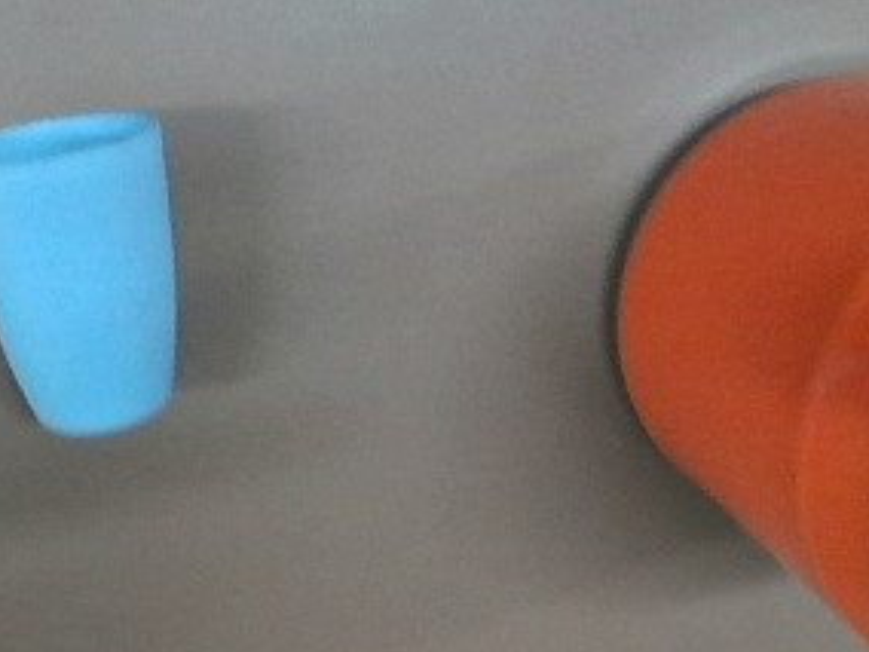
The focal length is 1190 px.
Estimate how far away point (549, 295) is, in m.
0.486
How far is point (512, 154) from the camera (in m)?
0.467
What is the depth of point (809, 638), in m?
0.543
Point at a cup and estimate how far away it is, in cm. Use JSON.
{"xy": [62, 197], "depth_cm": 39.8}
